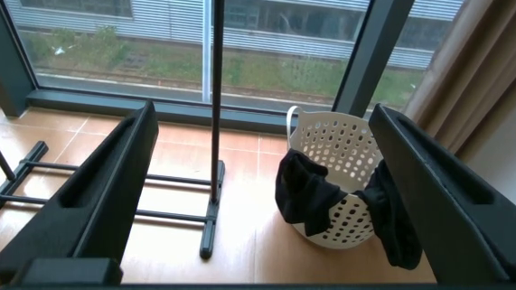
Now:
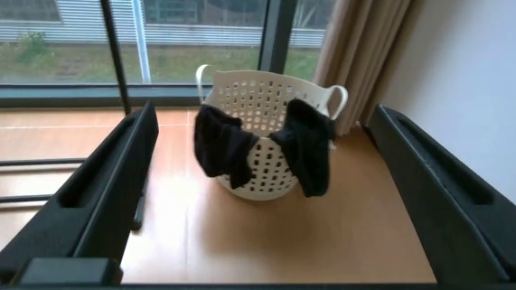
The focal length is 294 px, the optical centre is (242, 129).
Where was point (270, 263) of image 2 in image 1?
out of view
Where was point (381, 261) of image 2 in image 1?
out of view
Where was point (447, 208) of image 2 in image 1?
on the gripper
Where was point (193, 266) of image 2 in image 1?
out of view
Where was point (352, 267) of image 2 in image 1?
out of view
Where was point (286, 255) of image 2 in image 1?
out of view
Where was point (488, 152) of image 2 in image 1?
out of view
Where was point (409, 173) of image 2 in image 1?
on the gripper
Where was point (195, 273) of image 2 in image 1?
out of view
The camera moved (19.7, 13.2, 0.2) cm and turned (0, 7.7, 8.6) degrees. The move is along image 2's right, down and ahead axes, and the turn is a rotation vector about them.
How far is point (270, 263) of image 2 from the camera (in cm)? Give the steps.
Same point in image 1: out of view, so can't triangulate
Depth by eye ≈ 84.2 cm
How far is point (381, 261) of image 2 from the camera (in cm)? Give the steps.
Same point in image 1: out of view, so can't triangulate
Depth by eye ≈ 88.4 cm
